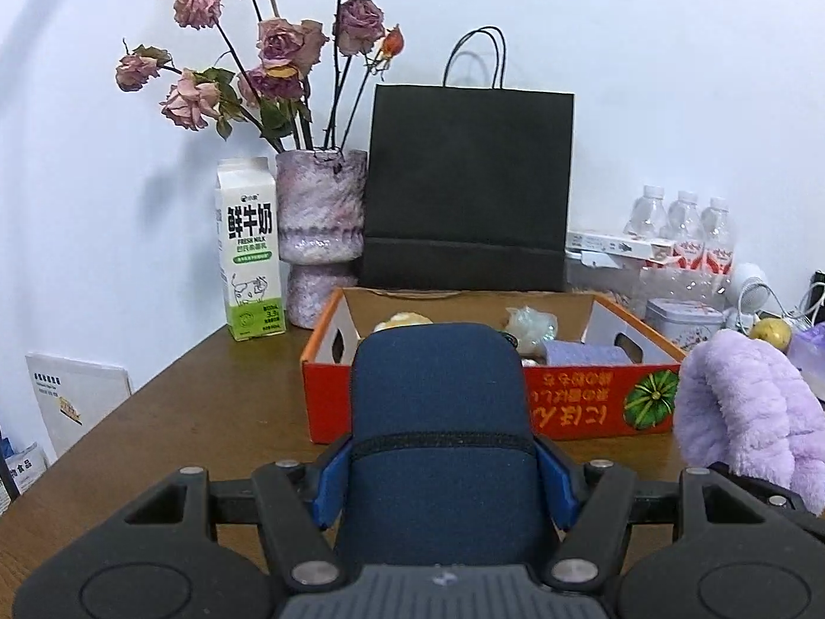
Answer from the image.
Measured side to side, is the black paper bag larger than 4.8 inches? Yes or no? Yes.
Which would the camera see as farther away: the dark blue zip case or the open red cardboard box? open red cardboard box
